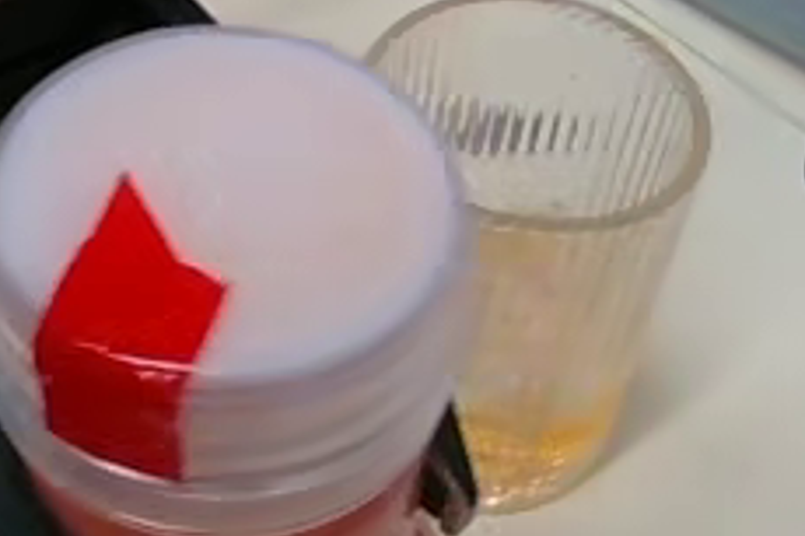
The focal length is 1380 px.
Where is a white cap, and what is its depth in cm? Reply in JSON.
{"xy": [295, 183], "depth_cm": 9.2}
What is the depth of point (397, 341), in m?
0.09
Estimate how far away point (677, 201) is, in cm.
23.9
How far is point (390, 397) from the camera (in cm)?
8.9
